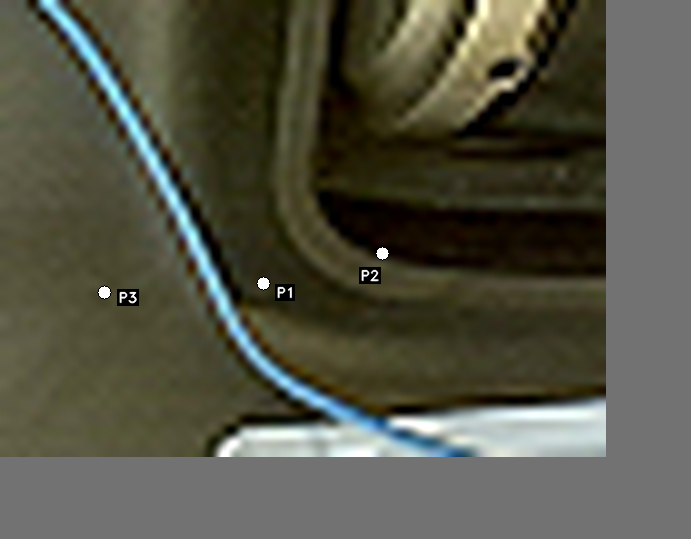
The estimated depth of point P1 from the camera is 274 mm.
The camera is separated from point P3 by 264 mm.
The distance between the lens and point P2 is 266 mm.
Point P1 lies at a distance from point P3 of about 44 mm.
